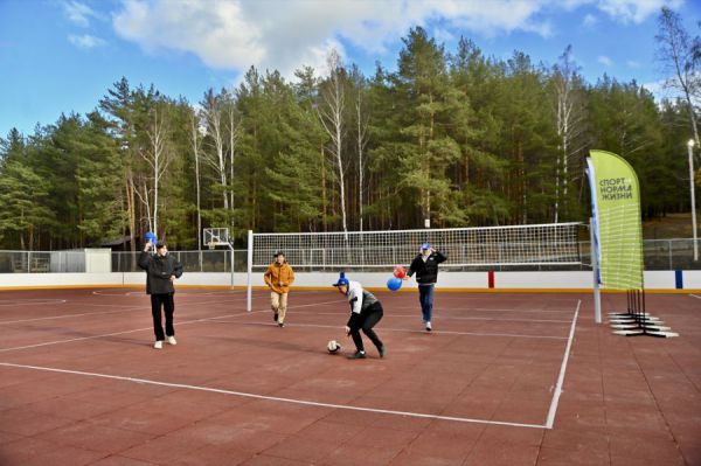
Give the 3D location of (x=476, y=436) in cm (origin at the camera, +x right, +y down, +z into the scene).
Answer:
(114, 184, 470)

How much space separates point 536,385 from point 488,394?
78cm

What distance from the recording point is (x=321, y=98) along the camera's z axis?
138 ft

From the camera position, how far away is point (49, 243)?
67.5 metres

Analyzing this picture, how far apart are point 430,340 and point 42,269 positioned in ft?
104

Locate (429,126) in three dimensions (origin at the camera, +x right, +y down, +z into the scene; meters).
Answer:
(5.06, -6.83, 33.34)

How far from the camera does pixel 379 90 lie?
3719 centimetres

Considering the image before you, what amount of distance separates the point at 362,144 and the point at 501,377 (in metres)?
34.7

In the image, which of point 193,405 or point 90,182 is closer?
point 193,405

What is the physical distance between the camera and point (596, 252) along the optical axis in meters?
12.9

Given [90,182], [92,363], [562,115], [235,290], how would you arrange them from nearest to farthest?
[92,363] < [235,290] < [562,115] < [90,182]

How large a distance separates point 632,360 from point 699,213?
167ft

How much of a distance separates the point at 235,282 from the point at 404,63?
17.9 metres

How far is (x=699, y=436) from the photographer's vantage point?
4.60m

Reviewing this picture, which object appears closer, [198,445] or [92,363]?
[198,445]

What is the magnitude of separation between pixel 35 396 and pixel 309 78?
43411 millimetres

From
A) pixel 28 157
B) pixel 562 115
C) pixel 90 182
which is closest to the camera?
pixel 562 115

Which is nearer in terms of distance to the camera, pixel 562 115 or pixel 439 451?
pixel 439 451

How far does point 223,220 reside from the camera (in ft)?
132

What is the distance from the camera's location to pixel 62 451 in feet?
14.5

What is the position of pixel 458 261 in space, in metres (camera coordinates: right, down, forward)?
(5.00, 1.30, 24.02)

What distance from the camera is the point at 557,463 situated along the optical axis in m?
4.05

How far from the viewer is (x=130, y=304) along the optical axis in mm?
20344
